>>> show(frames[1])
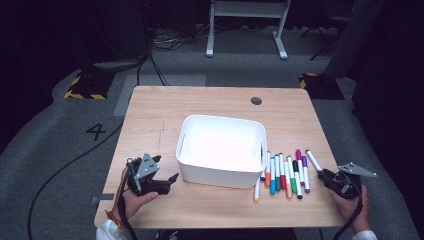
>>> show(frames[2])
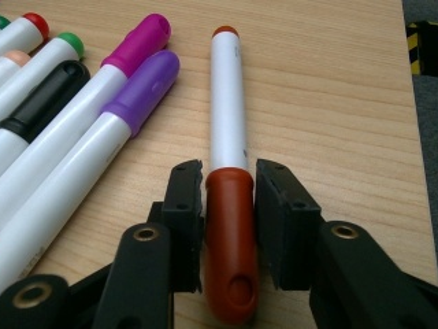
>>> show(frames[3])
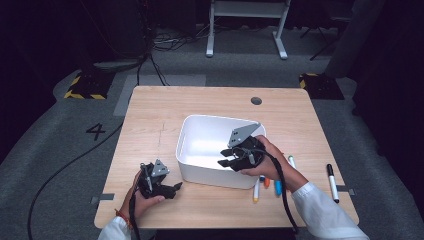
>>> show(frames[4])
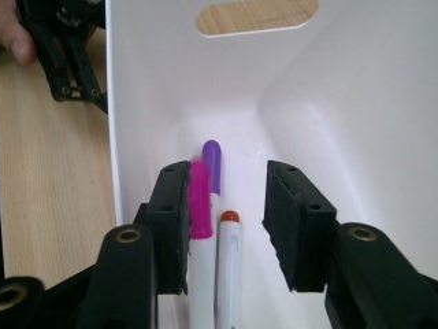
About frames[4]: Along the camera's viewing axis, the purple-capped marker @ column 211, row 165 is 0.242 metres out.
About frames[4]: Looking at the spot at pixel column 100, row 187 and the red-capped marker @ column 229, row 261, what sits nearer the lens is the red-capped marker @ column 229, row 261.
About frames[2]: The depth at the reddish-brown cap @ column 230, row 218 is 0.085 metres.
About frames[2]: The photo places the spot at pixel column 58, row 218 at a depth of 0.101 metres.
